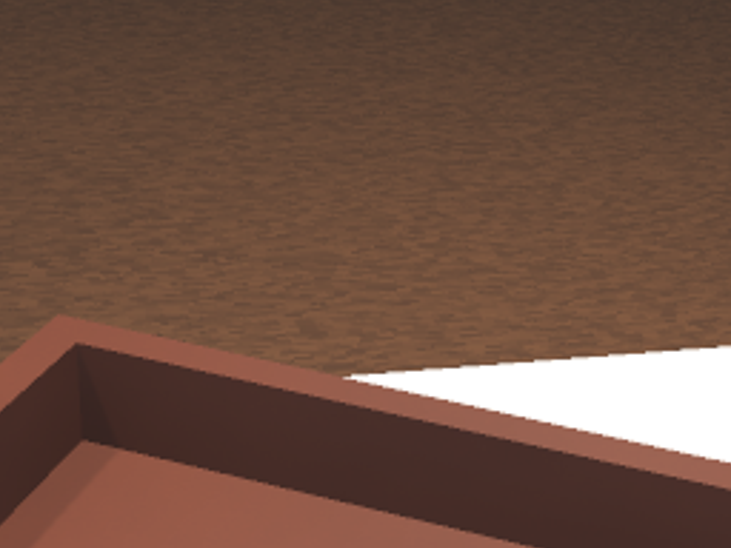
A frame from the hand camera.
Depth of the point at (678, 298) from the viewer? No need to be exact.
Roughly 224 cm.

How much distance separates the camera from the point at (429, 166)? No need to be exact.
Roughly 271 cm.

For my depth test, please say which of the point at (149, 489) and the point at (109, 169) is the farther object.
The point at (109, 169).

